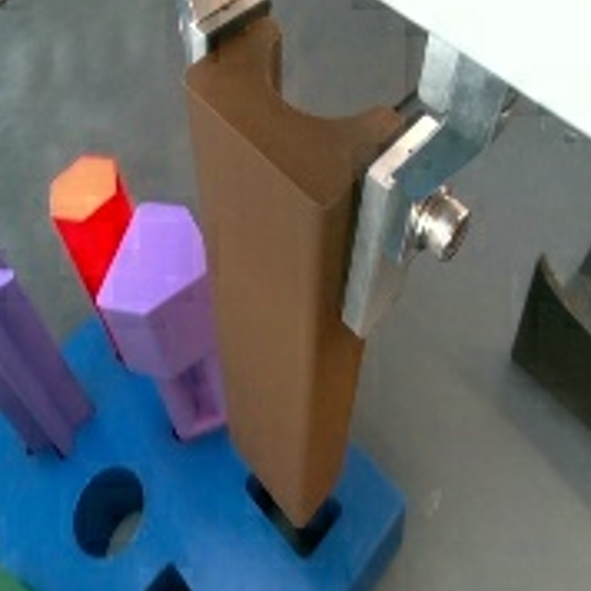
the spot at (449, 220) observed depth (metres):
0.111
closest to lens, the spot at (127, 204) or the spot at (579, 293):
spot at (127, 204)
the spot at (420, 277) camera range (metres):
0.419
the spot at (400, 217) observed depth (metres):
0.115
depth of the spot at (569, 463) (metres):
0.332
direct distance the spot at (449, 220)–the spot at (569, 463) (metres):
0.277
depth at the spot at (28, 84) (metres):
0.387
